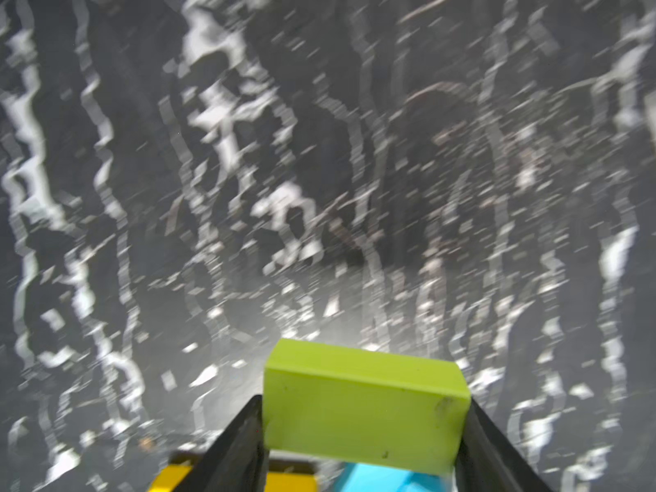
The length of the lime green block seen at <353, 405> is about 5.7 cm.
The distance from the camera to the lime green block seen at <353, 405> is 7.6 cm.
